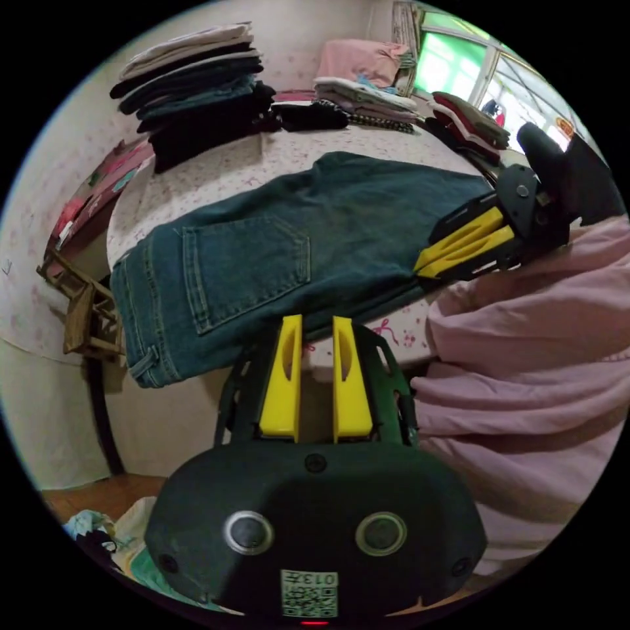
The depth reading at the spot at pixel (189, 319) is 15.8 centimetres.
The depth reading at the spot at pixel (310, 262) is 19.6 centimetres.
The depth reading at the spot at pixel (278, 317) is 17.4 centimetres.
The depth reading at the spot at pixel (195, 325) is 15.8 centimetres.
